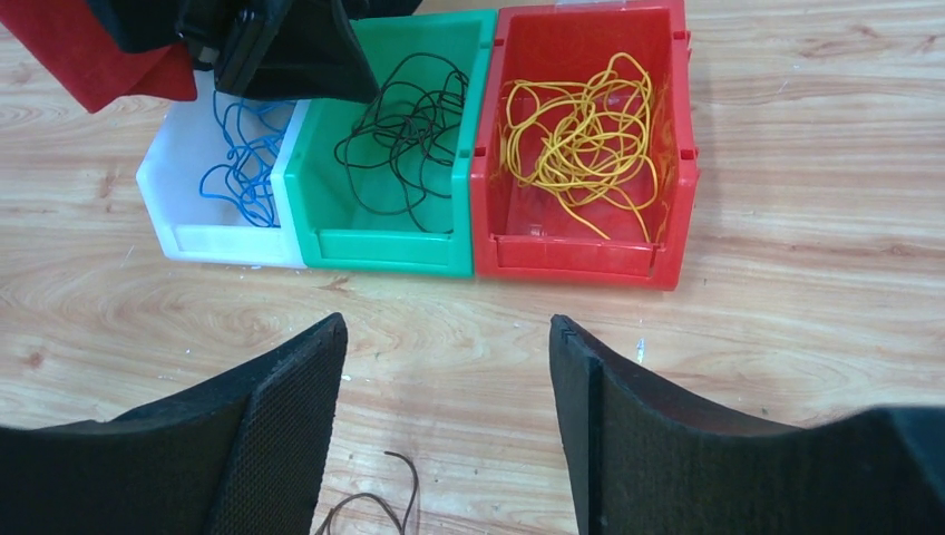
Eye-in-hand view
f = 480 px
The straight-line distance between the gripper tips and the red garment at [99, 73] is 30.3 cm.
